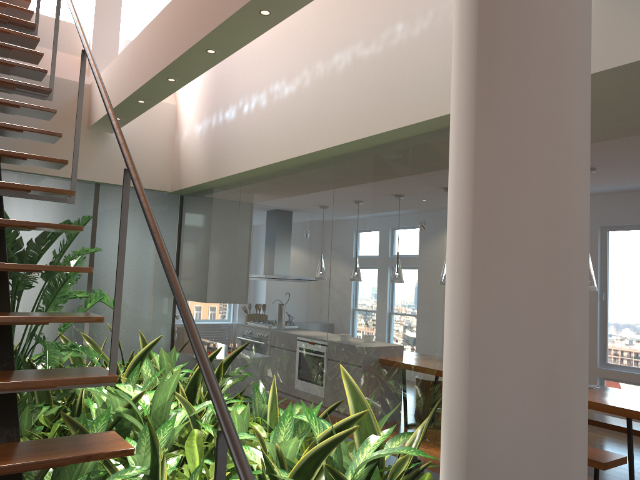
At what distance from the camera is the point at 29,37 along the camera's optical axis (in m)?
3.58

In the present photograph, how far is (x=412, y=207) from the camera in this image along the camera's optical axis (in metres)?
2.78

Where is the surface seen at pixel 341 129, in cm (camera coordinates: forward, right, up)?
(307, 12, 61)

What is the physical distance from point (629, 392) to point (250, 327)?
3240mm

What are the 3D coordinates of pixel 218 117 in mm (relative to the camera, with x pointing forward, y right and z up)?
(4393, -805, 968)

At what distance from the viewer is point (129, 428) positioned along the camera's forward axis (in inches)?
111

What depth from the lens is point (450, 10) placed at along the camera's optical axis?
8.16 feet

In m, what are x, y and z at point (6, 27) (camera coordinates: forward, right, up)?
(3.76, -2.13, 1.44)

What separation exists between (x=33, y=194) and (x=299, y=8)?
1416mm

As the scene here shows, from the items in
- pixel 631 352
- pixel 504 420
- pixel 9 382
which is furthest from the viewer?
pixel 631 352

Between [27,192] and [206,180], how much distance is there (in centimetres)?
218

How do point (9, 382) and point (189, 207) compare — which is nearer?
point (9, 382)

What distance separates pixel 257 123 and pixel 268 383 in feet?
5.86

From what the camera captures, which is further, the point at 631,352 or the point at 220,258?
the point at 631,352

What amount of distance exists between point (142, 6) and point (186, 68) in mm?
3858

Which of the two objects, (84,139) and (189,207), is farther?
(189,207)

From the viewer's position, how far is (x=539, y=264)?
119 cm

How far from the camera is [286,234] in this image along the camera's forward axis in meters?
3.71

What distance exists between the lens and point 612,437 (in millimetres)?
5927

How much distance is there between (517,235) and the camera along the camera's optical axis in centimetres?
120

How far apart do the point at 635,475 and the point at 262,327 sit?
3470 millimetres

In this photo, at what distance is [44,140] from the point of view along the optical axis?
2832mm

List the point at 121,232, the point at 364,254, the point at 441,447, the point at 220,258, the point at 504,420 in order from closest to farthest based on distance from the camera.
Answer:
1. the point at 504,420
2. the point at 441,447
3. the point at 121,232
4. the point at 364,254
5. the point at 220,258
